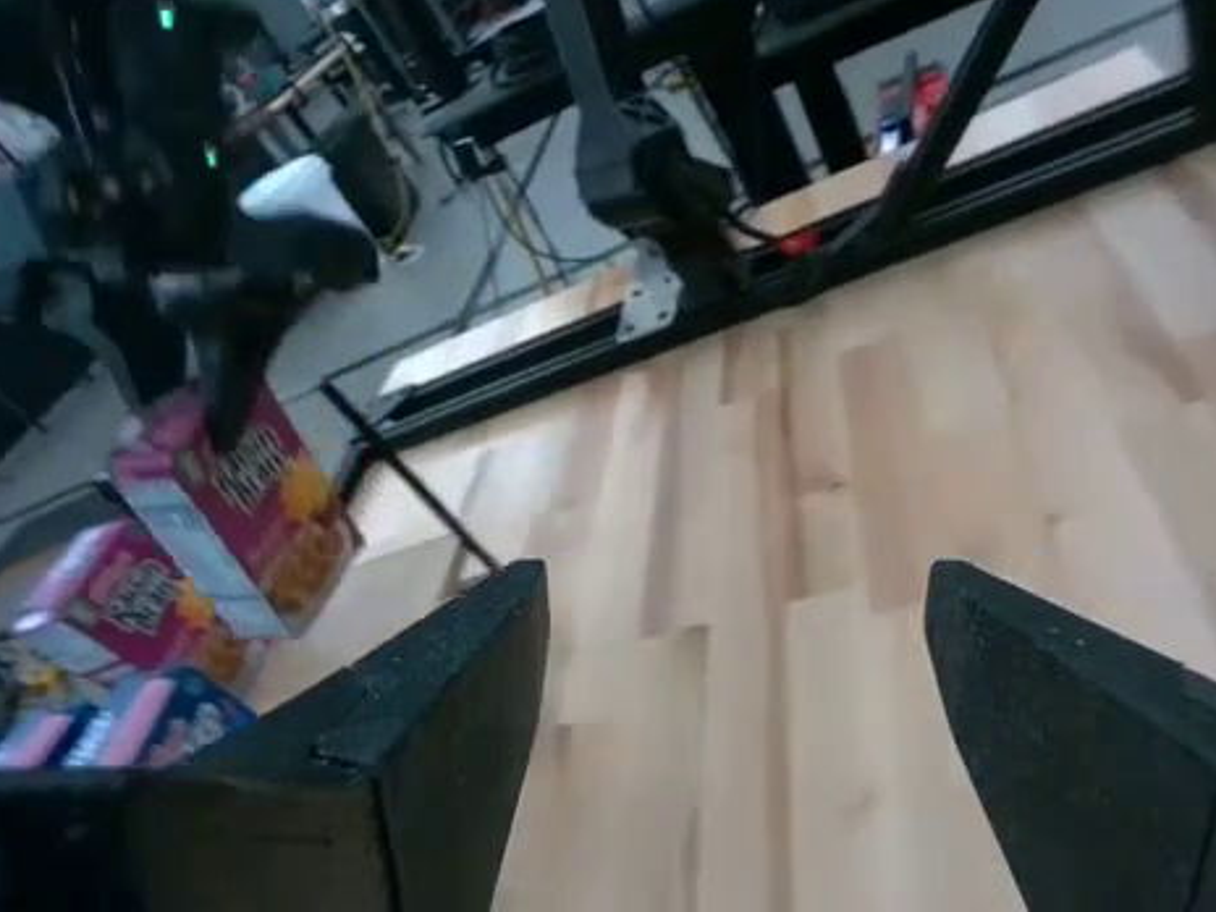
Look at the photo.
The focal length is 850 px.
**So how far away from us is the pink raisin bran box at (239,507) in this picture? A rough figure will do. Reply in plain English.**
Roughly 16 in.

**Estimate the actual length of the pink raisin bran box at (239,507). A rough figure will do. Reply in plain English.**
About 5 in.

**the depth at the pink cereal box at (111,622)? A rough figure will do. Reply in plain English.**
Roughly 19 in from the viewpoint.

